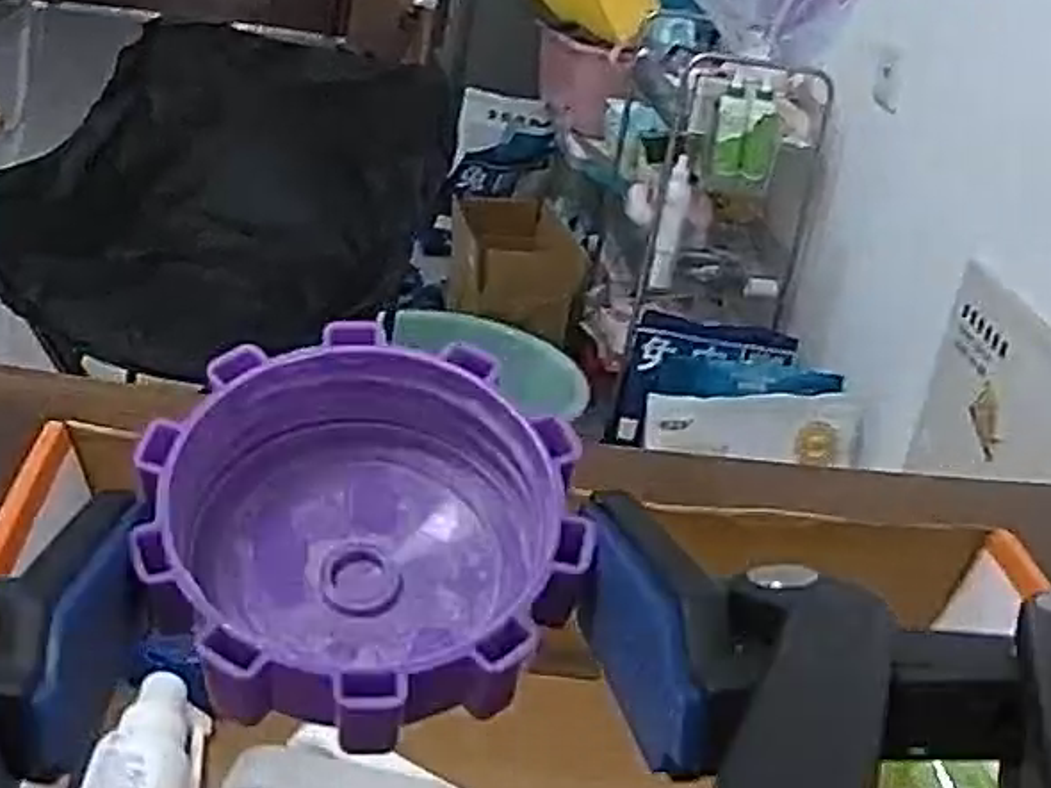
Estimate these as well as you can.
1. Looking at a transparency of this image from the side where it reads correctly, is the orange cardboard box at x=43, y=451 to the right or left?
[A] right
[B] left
B
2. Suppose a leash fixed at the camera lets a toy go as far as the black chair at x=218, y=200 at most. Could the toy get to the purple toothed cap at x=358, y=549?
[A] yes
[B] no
A
